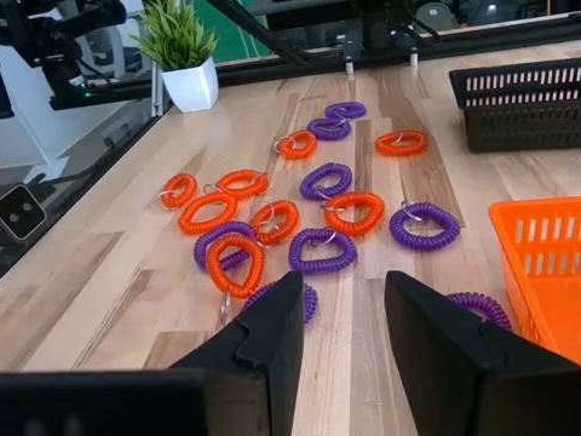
- the spot at 30,139 observed depth: 2.985 metres
- more remote of the spot at 403,207 and the spot at 443,114: the spot at 443,114
- nearer item, the spot at 199,19 vs the spot at 241,350: the spot at 241,350
- the spot at 26,21 camera range: 0.716 metres
- real distance the spot at 26,21 to the spot at 403,207: 0.765 metres
- the spot at 489,58 depth: 0.604 metres
